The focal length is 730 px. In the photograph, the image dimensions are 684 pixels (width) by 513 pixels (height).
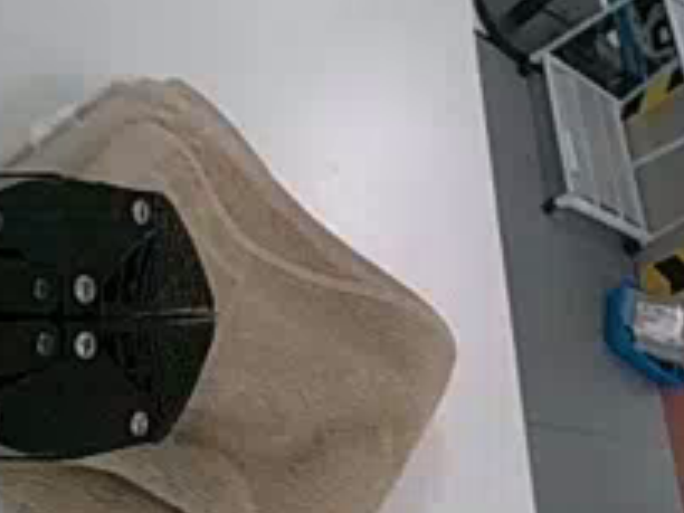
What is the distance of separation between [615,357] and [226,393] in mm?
1887

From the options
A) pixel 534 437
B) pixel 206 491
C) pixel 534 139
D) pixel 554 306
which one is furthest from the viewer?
pixel 534 139

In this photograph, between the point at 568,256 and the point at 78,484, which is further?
the point at 568,256

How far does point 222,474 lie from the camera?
0.27m

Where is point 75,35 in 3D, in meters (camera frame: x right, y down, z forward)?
(-0.118, -0.099, 0.360)

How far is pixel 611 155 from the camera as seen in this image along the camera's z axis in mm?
2237

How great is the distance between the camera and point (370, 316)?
311mm

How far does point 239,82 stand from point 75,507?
0.23 m

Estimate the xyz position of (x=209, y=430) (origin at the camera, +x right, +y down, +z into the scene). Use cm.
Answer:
(-4.7, 6.4, 27.4)

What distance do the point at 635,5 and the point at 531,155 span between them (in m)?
0.94

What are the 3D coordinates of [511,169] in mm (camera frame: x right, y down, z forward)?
(485, -247, 2045)

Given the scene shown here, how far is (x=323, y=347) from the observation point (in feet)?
0.99

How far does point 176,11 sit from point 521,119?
74.91 inches

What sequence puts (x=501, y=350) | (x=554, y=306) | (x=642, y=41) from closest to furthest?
(x=501, y=350) → (x=554, y=306) → (x=642, y=41)

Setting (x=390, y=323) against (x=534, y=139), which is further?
(x=534, y=139)

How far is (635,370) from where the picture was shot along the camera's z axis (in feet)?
6.52

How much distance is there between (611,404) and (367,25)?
64.26 inches

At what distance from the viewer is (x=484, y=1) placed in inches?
89.23

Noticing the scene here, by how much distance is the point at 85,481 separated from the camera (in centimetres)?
26.1

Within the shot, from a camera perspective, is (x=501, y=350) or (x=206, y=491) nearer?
(x=206, y=491)

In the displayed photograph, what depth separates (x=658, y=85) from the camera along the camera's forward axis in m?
2.34

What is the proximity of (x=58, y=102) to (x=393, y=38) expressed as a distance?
0.24 meters

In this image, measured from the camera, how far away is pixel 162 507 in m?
0.26
